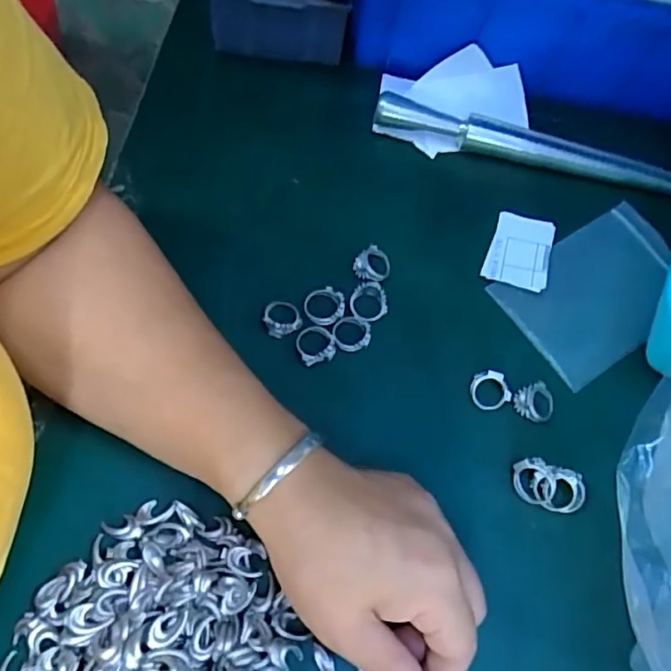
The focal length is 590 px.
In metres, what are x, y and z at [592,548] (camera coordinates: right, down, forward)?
(0.131, 0.109, 0.305)

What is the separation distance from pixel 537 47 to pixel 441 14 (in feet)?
0.21

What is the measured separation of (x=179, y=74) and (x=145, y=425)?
28.1 centimetres

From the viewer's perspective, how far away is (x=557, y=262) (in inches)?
14.75

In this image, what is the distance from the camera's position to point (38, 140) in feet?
0.73

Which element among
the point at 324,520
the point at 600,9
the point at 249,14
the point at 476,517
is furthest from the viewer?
the point at 249,14

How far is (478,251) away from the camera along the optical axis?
374 millimetres

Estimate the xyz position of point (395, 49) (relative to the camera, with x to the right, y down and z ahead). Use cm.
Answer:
(4.0, -19.4, 40.7)

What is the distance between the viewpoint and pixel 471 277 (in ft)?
1.21

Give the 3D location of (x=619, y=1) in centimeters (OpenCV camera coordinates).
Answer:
(16.3, -19.3, 35.1)

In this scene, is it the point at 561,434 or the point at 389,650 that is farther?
the point at 561,434

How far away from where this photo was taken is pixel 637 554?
0.19 m

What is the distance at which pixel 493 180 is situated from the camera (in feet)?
1.34

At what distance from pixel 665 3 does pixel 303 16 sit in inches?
8.47

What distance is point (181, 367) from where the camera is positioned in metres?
0.26

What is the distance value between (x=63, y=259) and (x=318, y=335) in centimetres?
14.0

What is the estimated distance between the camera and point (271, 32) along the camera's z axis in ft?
1.35

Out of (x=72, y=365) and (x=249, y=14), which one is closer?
(x=72, y=365)

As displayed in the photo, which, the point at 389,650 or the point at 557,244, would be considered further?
the point at 557,244

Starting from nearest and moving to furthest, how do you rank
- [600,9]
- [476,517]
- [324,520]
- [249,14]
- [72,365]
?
1. [324,520]
2. [72,365]
3. [476,517]
4. [600,9]
5. [249,14]

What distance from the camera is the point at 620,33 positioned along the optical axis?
0.37 metres

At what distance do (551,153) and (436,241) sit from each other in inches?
3.88

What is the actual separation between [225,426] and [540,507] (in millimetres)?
175
